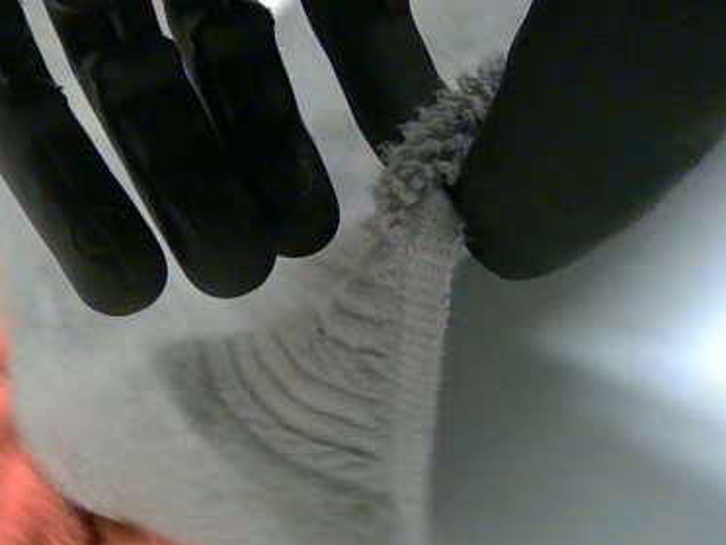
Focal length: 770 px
the surface at (535, 544) camera distance = 17.5 centimetres
the surface at (77, 534) camera distance = 20.5 centimetres
the surface at (20, 444) camera distance = 22.9 centimetres
the surface at (594, 514) camera distance = 17.2 centimetres
